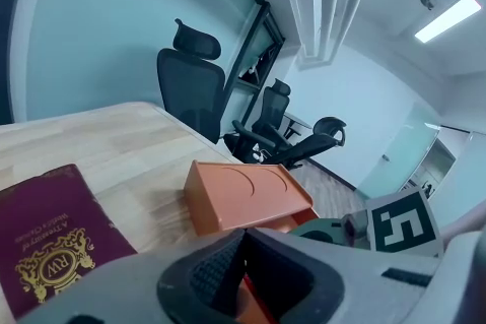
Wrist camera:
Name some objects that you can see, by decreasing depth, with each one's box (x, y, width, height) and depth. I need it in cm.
- black office chair: [224, 79, 67, 84]; 178.2 cm
- black office chair: [313, 117, 33, 29]; 89.3 cm
- black office chair: [263, 127, 82, 43]; 89.2 cm
- black office chair: [157, 19, 68, 124]; 73.1 cm
- orange plastic box: [185, 160, 132, 76]; 23.5 cm

